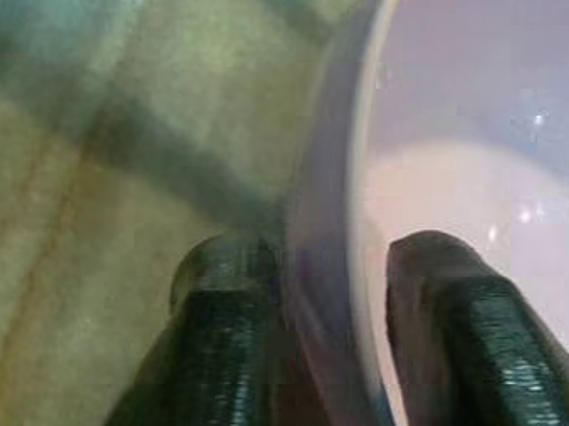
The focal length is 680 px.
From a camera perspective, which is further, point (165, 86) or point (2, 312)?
point (165, 86)

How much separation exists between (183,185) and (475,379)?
0.092 meters

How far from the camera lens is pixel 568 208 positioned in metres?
0.156

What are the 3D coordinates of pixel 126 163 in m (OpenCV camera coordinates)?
(-0.032, -0.010, 0.140)

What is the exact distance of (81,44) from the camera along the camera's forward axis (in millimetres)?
149

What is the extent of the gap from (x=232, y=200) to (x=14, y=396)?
0.061 meters

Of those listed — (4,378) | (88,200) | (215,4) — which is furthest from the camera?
(215,4)

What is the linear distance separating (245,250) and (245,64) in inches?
3.45

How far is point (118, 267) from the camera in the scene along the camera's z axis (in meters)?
0.126

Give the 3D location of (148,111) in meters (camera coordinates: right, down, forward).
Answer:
(-0.030, -0.022, 0.149)

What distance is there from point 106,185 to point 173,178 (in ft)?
0.049

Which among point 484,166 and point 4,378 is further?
point 484,166

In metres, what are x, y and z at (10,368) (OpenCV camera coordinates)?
(-0.044, 0.025, 0.108)

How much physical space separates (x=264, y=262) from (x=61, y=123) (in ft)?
0.218

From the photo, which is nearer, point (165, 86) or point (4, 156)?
point (4, 156)

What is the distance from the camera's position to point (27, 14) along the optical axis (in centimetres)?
14.6

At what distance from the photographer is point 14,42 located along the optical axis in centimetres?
14.0

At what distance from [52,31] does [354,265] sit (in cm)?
9.6

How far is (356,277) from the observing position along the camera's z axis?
0.085m

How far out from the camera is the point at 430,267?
81mm

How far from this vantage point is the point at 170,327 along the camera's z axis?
0.245 ft

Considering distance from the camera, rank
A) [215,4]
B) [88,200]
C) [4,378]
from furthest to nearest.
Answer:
[215,4] → [88,200] → [4,378]

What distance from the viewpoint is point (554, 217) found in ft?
0.508
